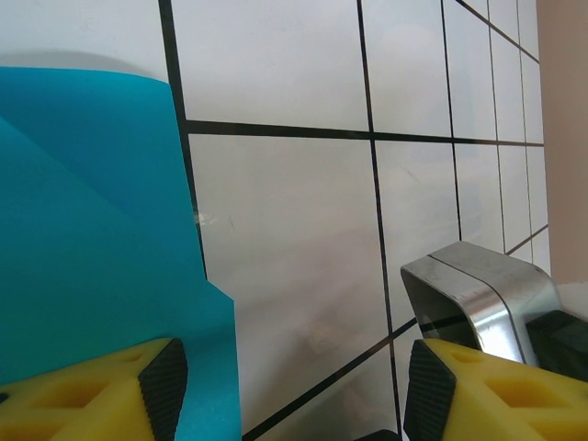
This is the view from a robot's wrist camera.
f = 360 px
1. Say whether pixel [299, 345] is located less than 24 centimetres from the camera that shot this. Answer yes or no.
yes
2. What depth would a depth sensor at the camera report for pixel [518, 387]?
Depth: 7.0 centimetres.
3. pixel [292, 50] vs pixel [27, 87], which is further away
Looks like pixel [292, 50].
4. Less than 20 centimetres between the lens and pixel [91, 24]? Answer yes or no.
yes
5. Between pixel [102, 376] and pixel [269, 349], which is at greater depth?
I'd go with pixel [269, 349].
